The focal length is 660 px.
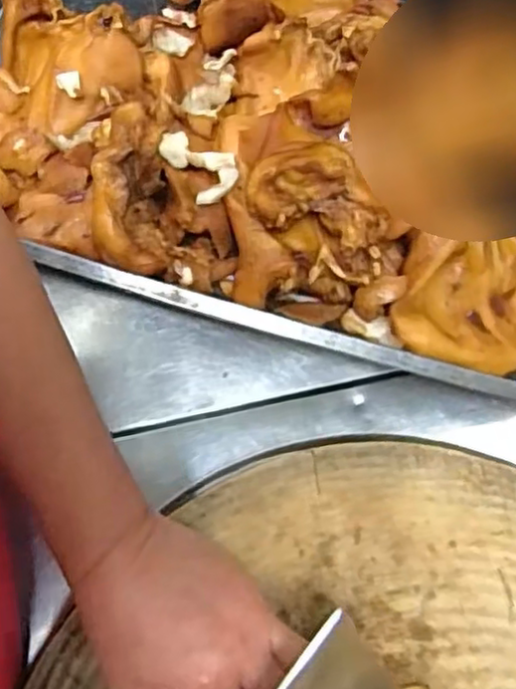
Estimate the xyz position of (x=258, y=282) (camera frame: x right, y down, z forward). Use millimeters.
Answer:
(-1, -48, 484)

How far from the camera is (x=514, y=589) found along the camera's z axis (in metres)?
0.44

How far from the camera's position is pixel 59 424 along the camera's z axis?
342mm

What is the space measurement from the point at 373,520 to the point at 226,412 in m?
0.14

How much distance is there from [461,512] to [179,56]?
0.43m

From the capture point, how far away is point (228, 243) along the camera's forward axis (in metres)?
0.52

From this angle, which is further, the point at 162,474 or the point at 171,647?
the point at 162,474

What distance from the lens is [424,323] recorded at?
517 mm

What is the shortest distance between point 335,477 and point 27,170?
1.080 ft

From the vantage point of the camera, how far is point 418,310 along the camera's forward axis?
52.3cm

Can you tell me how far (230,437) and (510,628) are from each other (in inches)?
8.13

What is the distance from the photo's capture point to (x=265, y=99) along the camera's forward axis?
538 mm

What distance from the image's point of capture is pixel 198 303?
47.9cm

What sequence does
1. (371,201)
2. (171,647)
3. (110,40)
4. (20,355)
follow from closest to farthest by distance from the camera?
1. (20,355)
2. (171,647)
3. (371,201)
4. (110,40)

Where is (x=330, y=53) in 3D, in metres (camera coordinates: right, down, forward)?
(0.061, -0.245, 0.525)

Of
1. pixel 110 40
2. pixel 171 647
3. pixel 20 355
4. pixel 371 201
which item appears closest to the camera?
pixel 20 355

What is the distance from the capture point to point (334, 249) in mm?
501

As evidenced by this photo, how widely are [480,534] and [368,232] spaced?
201 millimetres

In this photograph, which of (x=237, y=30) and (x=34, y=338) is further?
(x=237, y=30)

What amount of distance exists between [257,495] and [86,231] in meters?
0.23

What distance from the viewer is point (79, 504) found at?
1.170ft

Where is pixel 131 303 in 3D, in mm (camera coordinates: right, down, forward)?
(-101, -35, 521)
